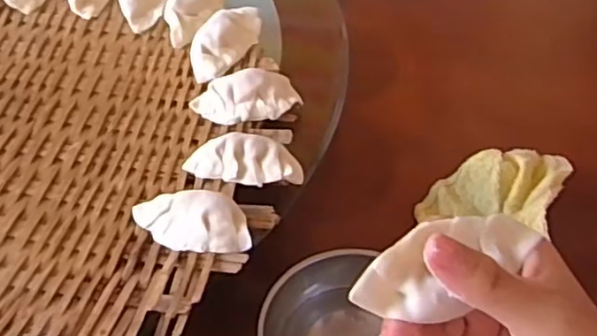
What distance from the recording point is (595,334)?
0.808 ft

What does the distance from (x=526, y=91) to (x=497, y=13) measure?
9.9 cm

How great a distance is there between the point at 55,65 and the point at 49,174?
0.402ft

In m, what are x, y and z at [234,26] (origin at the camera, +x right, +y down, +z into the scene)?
(-0.050, -0.111, 0.488)

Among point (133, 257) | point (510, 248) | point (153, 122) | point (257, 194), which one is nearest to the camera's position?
point (510, 248)

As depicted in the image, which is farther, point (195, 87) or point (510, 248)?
point (195, 87)

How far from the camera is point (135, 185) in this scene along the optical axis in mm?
407

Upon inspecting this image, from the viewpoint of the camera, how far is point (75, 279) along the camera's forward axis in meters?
0.342

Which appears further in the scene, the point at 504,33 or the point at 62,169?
the point at 504,33

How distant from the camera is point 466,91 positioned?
1.846 ft

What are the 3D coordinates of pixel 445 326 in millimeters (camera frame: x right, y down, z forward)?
(62, 68, 277)

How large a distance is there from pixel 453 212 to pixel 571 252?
0.091 m

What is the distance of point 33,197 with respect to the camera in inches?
15.46

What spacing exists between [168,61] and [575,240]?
33.6cm

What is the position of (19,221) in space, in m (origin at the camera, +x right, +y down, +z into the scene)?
(-0.174, 0.033, 0.376)

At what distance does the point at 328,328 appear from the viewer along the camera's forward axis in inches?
14.17

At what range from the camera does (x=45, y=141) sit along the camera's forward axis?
43.5 cm

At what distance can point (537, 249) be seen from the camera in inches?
10.58

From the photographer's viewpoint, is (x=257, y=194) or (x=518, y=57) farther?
(x=518, y=57)

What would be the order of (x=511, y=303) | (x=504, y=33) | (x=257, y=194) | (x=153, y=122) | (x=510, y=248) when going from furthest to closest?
(x=504, y=33)
(x=153, y=122)
(x=257, y=194)
(x=510, y=248)
(x=511, y=303)

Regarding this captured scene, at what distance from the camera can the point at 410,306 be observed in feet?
0.850

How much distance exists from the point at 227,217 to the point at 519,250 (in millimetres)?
161

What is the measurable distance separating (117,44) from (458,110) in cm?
29.1
